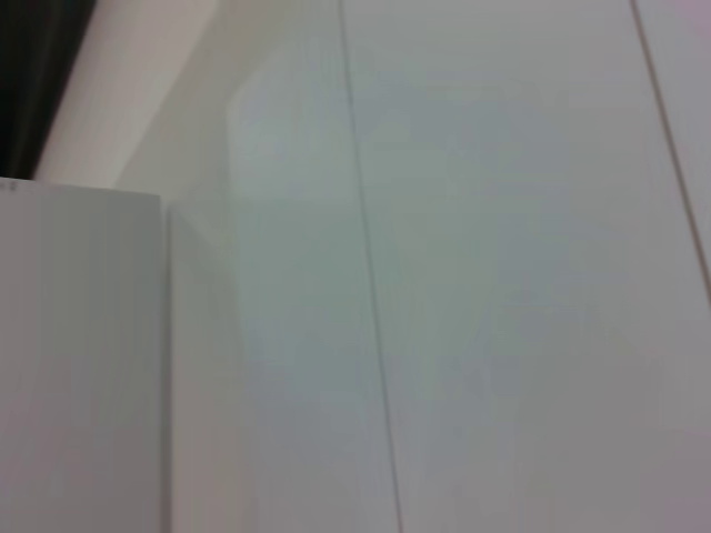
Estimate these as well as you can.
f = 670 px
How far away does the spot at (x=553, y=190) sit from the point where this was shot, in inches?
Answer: 22.6
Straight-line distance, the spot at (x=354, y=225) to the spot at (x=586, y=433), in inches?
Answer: 15.3
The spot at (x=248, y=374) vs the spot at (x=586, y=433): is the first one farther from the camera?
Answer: Yes.
